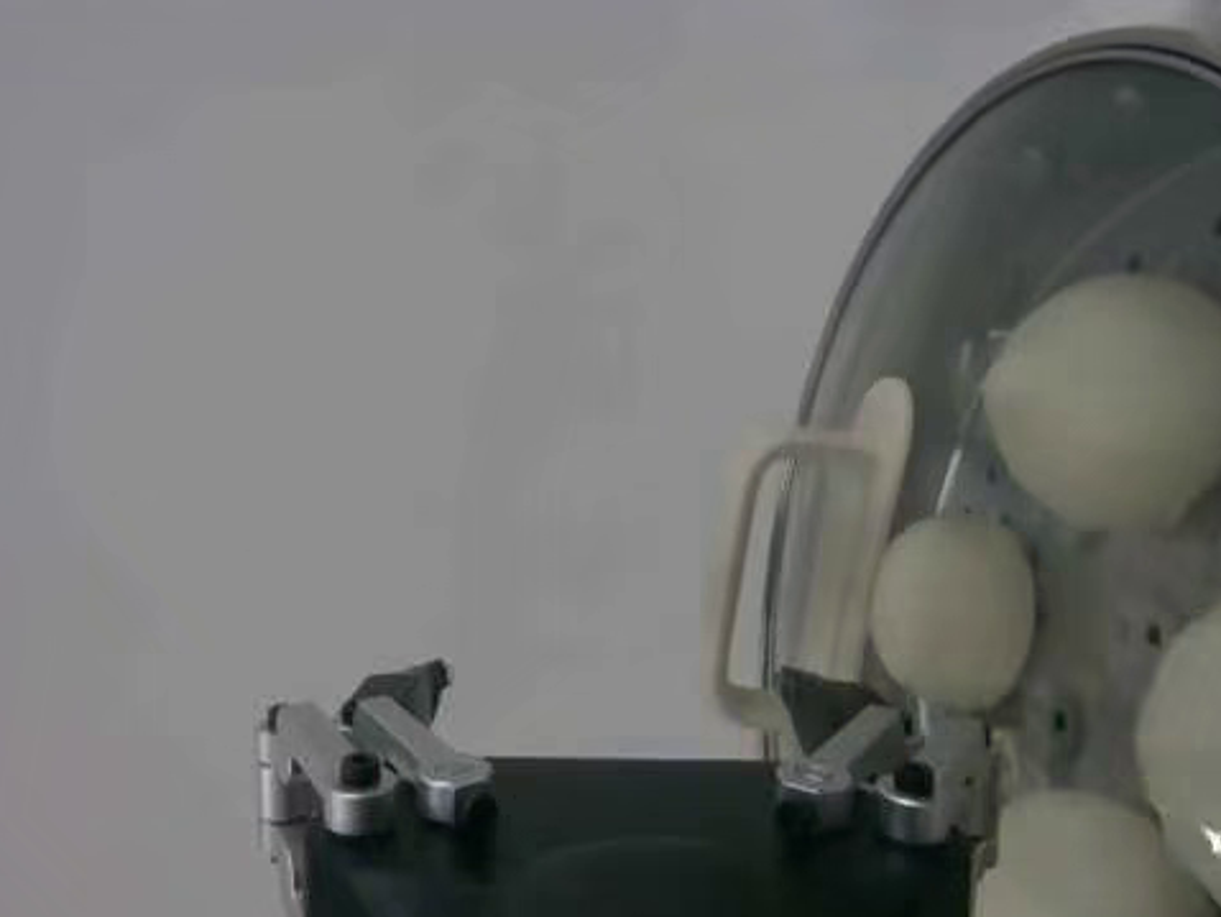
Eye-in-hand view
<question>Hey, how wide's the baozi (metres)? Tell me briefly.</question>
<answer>The baozi: about 0.065 meters.</answer>
